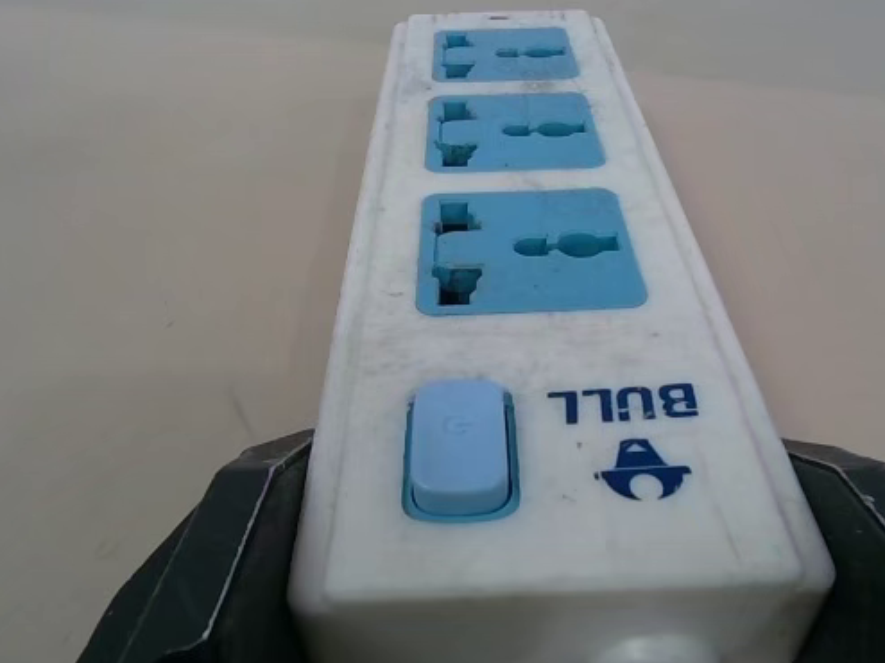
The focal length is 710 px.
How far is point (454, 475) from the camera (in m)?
0.073
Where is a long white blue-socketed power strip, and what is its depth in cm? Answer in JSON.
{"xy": [536, 332], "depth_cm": 9.3}
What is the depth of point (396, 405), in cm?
8.5
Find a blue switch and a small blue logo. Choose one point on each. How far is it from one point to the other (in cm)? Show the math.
Blue switch: at (459, 448), depth ≈ 7.6 cm
Small blue logo: at (649, 466), depth ≈ 7.7 cm
Difference across the image ≈ 2.1 cm
Depth difference = 7.7 − 7.6 = 0.1 cm
Straight-line distance = √(difference across the image² + depth difference²) = √(2.1² + 0.1²) = 2.1 cm
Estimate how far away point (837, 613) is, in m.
0.071
